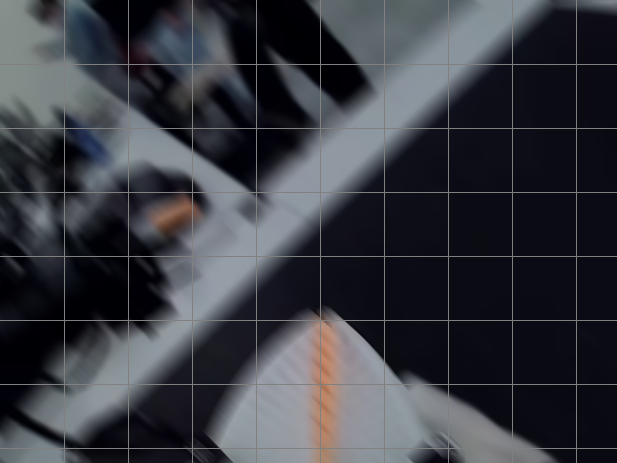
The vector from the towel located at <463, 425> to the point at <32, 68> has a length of 3084 millimeters.
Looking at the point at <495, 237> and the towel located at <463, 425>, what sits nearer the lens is the towel located at <463, 425>.
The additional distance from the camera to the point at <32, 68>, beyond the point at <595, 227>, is 2156 millimeters.
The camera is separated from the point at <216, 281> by 727 millimeters.
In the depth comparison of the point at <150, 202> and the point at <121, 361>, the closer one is the point at <121, 361>.
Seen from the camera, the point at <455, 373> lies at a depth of 407 millimeters.
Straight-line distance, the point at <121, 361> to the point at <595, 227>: 655 millimeters.
